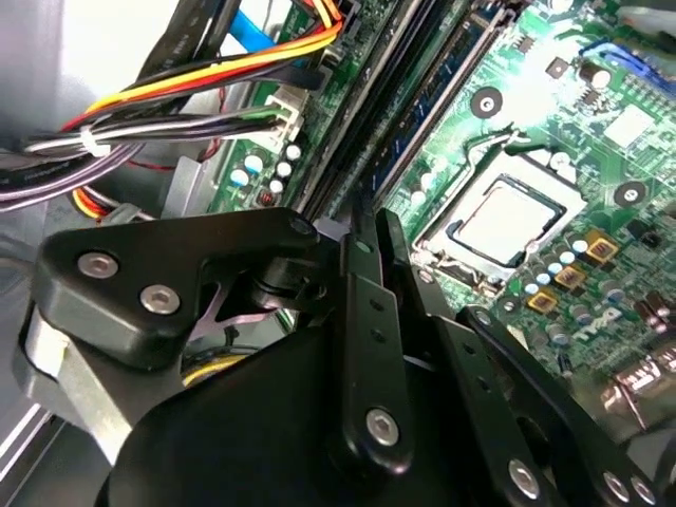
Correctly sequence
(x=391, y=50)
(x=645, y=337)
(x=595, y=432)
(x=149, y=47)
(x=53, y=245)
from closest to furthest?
(x=53, y=245), (x=595, y=432), (x=391, y=50), (x=149, y=47), (x=645, y=337)

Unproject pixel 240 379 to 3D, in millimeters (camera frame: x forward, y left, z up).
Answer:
(71, 16, -22)

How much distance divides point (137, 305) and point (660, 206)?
0.666 feet

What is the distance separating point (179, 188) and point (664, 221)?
0.723ft

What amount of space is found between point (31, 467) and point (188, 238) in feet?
0.556

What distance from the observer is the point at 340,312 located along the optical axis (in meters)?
0.090

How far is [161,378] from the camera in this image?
0.073m

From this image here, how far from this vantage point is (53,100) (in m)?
0.195

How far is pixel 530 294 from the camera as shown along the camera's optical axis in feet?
0.672

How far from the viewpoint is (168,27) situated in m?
0.105

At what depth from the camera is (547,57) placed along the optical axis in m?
0.148

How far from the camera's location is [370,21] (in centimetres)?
14.3

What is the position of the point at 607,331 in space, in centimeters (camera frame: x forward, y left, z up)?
(21.9, -14.3, -4.3)

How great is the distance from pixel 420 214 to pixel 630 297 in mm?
115

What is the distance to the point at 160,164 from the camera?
20.4 cm

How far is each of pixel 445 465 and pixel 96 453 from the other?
8.35 inches

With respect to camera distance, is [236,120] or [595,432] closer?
[595,432]

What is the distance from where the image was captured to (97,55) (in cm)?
18.1

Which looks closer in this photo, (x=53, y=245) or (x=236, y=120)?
(x=53, y=245)

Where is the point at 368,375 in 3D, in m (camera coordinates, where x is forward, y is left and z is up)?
(0.074, -0.006, -0.022)

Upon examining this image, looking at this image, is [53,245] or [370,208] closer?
[53,245]

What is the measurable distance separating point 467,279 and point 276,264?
0.124 m

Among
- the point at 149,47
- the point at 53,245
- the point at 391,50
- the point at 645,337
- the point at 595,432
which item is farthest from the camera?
the point at 645,337
